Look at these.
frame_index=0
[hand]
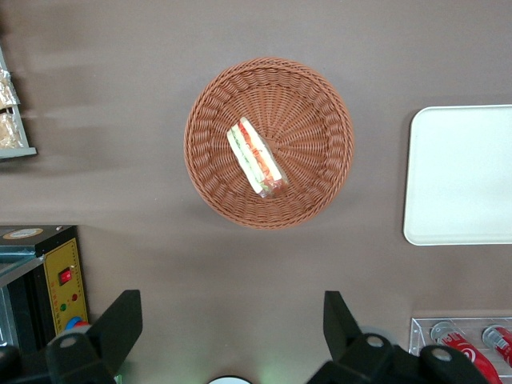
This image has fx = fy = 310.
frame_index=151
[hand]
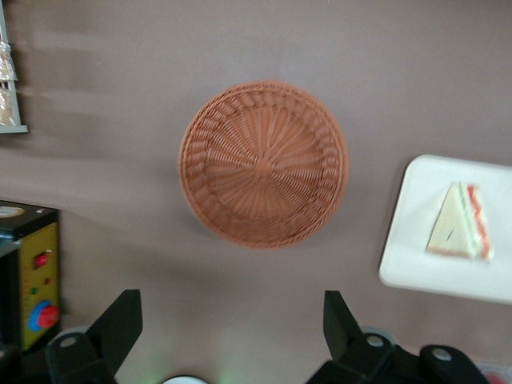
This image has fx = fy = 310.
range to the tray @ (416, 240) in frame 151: 0.614 meters
